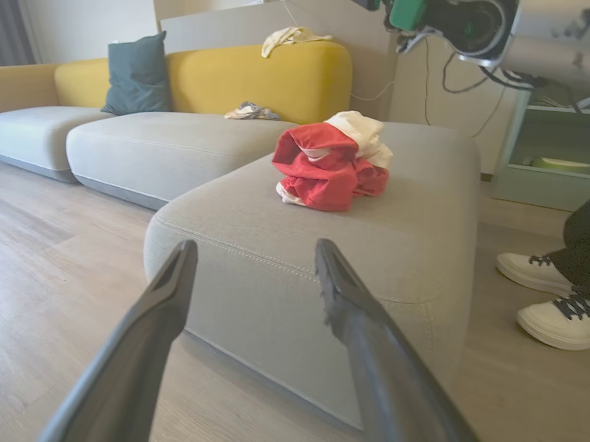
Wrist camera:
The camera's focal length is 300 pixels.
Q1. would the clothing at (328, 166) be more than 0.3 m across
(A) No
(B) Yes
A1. A

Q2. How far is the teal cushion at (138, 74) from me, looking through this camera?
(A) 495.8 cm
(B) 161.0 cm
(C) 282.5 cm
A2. B

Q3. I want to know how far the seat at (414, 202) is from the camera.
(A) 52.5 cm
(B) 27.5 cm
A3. A

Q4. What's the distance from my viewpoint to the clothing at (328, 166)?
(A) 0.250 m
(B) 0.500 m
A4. B

